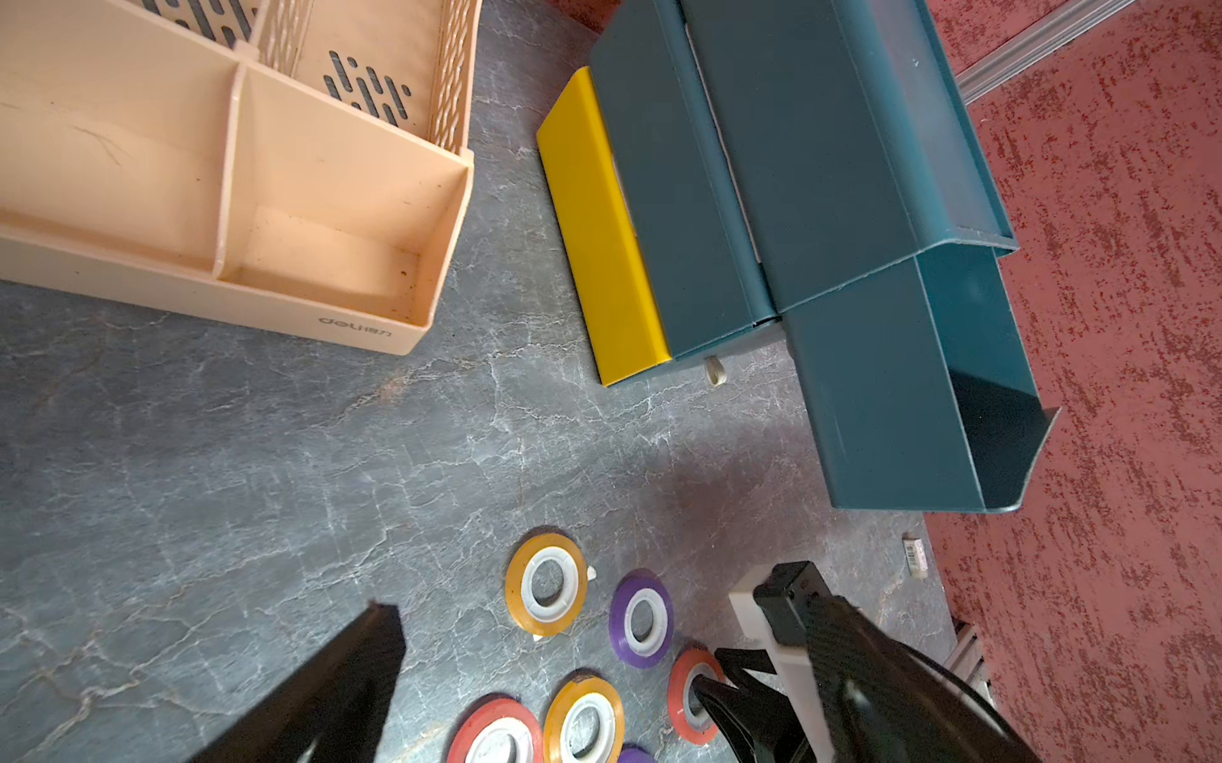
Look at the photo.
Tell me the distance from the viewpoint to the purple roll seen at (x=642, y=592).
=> Approximately 0.305 meters.
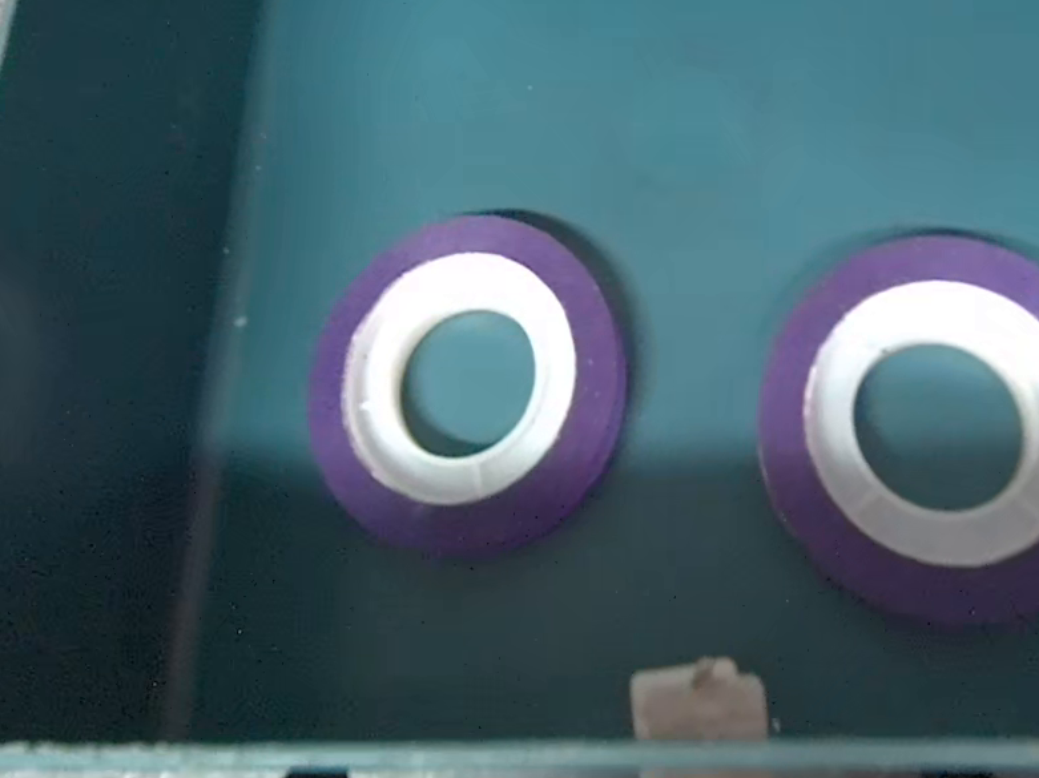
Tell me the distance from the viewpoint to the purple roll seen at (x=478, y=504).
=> Approximately 0.141 meters.
